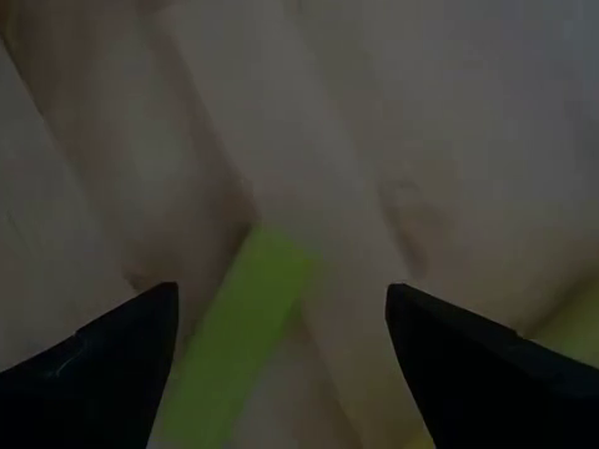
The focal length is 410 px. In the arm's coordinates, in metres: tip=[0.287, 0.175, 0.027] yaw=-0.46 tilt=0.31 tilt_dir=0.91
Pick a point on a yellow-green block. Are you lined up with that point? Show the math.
Yellow-green block: pixel (240, 328)
Spot straight below the gripper: (271, 276)
Error right in the image ≈ -0.010 m
Error up in the image ≈ -0.017 m
Image right, in the arm's axes = (cos(yaw), sin(yaw)) = (cos(-0.46), sin(-0.46)) = (0.896, -0.444)
Image up, in the arm's axes = (-sin(yaw), cos(yaw)) = (0.444, 0.896)
Move = error right × image right + error up × image up = -0.010 × (0.896, -0.444) + (-0.017) × (0.444, 0.896) = (-0.017, -0.011) m
Target = tip + move = (0.287, 0.175) + (-0.017, -0.011) = (0.270, 0.164) m
Distance to move = √((-0.017)² + (-0.011)²) = 0.02025 m
Lined up (within 0.02 m)? 0.02025 ≥ 0.02, so no
